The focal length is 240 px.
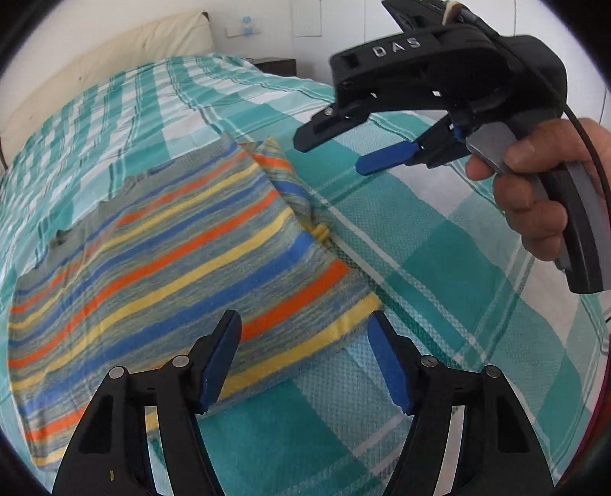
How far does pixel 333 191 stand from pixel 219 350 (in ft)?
0.534

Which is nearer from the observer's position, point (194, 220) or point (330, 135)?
point (330, 135)

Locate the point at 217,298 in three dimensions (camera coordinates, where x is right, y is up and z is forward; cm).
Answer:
(-5.4, -2.9, 14.1)

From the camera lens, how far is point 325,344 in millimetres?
127

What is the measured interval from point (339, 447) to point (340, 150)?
10.22 inches

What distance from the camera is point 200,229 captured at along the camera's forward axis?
175 millimetres

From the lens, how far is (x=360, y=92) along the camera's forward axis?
94 millimetres

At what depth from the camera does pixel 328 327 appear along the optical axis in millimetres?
132

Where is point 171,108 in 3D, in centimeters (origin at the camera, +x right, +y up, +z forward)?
(-38.5, 42.3, 51.4)

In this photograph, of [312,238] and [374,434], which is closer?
[374,434]

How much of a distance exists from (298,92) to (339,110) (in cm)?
34.1

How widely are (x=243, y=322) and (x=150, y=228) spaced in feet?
0.420

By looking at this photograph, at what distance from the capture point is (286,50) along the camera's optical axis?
1.290 meters

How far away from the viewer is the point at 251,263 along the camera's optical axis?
156 mm

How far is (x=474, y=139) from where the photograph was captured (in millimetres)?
89

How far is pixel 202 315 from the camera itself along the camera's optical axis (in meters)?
0.136

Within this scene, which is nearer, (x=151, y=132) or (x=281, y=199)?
(x=281, y=199)
